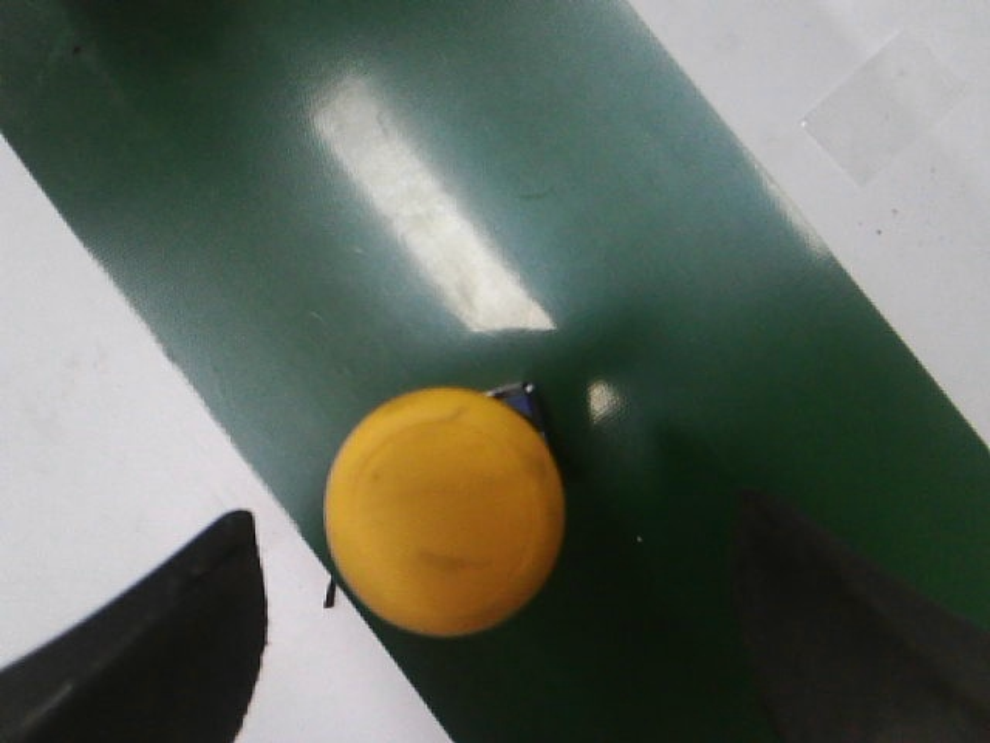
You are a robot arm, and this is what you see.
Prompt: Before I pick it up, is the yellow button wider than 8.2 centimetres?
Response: no

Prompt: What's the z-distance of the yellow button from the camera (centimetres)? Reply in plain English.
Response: Close to 11.9 centimetres.

